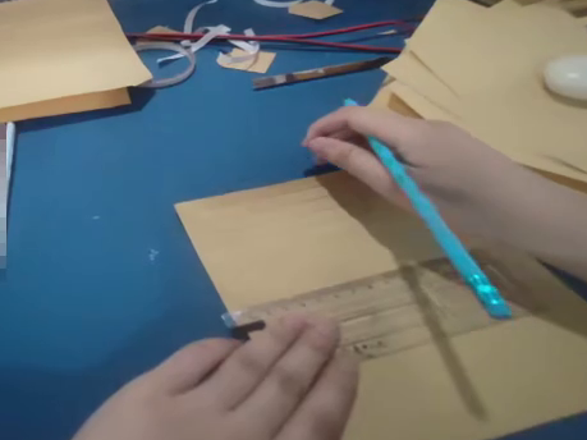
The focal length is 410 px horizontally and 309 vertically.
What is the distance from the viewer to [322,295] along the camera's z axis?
278 millimetres

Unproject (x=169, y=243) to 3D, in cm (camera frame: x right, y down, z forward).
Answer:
(-7.5, 2.3, 27.1)

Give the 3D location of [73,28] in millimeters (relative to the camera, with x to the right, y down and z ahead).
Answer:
(-213, -263, 352)

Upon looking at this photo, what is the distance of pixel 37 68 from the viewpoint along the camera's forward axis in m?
0.315

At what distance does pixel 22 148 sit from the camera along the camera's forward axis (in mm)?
285

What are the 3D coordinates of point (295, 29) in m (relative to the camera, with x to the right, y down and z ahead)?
(0.015, -0.256, 0.417)

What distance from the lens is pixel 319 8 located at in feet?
1.456

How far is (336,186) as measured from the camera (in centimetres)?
31.4

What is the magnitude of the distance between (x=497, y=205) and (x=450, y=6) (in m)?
0.285

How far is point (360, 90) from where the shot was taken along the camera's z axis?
38.1 cm

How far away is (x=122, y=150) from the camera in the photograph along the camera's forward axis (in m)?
0.301

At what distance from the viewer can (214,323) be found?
0.256 m

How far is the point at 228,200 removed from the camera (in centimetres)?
28.8
